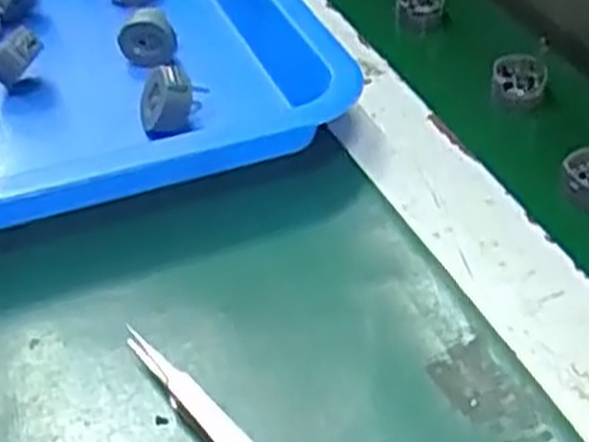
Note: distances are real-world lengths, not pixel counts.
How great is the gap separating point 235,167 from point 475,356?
0.146 m

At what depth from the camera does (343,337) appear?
0.327 metres

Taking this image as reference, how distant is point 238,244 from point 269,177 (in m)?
0.045

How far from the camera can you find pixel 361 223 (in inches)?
14.56

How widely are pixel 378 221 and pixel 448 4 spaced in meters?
0.196

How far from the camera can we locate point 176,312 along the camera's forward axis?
344 mm

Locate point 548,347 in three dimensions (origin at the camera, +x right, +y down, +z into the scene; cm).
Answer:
(8.7, 4.4, 32.1)

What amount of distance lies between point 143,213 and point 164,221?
0.039ft

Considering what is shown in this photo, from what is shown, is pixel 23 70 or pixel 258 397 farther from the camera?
pixel 23 70

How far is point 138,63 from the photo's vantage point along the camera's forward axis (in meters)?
0.468

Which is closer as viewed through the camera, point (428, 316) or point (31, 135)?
point (428, 316)

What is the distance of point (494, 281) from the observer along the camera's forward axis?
346mm

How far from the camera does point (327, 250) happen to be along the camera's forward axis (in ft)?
1.187

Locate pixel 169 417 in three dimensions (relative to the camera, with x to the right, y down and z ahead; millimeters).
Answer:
(-41, 64, 303)

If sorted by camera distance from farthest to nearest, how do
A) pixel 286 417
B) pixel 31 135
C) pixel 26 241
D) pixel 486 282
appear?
1. pixel 31 135
2. pixel 26 241
3. pixel 486 282
4. pixel 286 417

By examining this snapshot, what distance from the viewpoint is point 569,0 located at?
1393 mm

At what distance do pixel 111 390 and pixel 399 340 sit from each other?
9.9cm

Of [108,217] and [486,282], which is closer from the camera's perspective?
[486,282]

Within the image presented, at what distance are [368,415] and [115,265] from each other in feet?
0.401

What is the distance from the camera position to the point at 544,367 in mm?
315

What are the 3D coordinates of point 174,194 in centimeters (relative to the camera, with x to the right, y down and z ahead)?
(-5.1, -1.1, 40.0)

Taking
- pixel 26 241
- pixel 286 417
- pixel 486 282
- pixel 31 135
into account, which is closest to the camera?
pixel 286 417

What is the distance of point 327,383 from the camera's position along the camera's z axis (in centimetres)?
31.2
